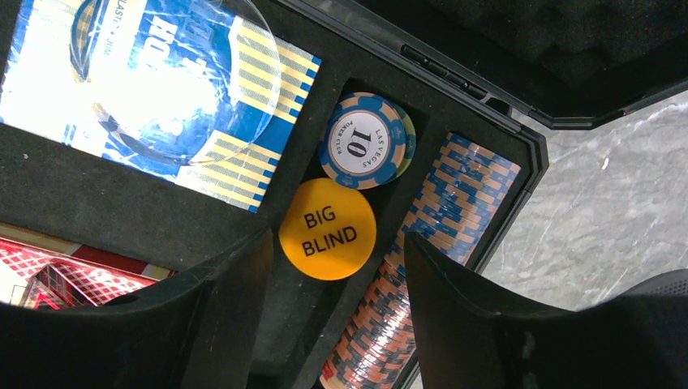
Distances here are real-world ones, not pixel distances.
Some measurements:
The spot at (391, 44) lies at a distance from the spot at (405, 343) of about 0.14m.
The distance between the lens and the spot at (349, 277) is 0.17m.
The spot at (439, 273) is at a depth of 0.10m.
Seen from the camera, the spot at (461, 186) lies at a depth of 0.15m.
The photo places the spot at (405, 343) at a depth of 0.17m.
Looking at the spot at (210, 374) and the spot at (391, 44), the one further back is the spot at (391, 44).
The spot at (461, 186) and the spot at (612, 70) are 0.08m apart.
